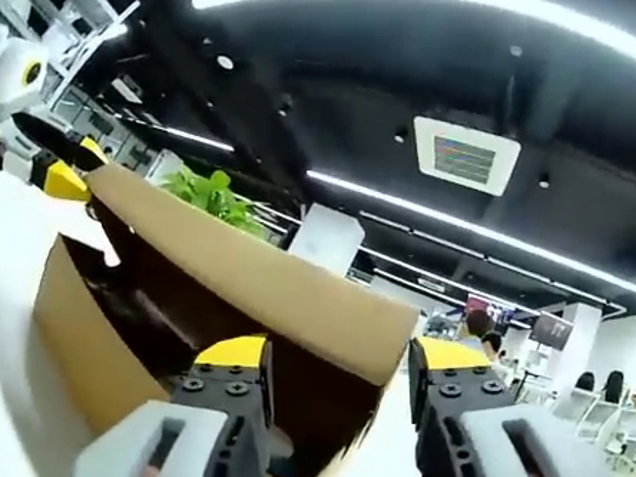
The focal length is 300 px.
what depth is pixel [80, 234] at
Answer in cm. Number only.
53.2
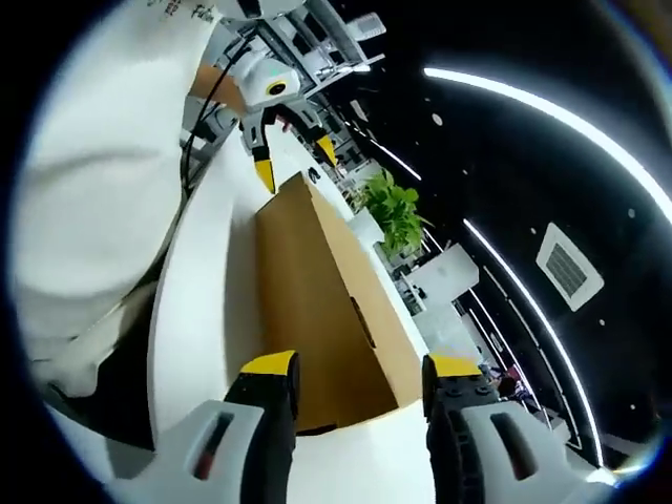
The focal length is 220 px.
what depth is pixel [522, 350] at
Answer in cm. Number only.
405.3
